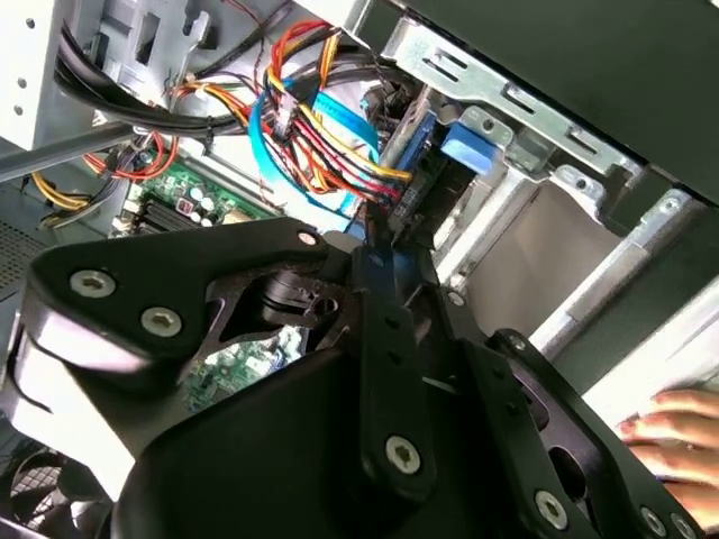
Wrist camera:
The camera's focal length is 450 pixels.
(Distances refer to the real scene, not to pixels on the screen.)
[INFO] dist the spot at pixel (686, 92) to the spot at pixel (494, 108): 4.9 centimeters
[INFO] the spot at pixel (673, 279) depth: 13.6 centimeters
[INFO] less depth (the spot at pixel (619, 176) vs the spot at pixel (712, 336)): the spot at pixel (619, 176)
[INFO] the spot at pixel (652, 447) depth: 34.4 centimeters
